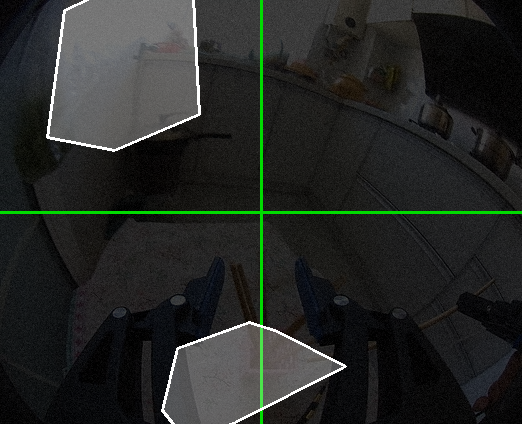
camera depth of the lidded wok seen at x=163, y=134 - 0.753 m
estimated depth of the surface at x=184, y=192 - 1.131 m
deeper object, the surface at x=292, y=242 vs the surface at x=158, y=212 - the surface at x=292, y=242
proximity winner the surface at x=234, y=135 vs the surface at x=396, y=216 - the surface at x=396, y=216
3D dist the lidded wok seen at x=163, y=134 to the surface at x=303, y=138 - 0.837 m
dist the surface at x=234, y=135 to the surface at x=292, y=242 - 0.683 m
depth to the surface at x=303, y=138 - 1.208 m
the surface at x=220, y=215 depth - 1.067 m
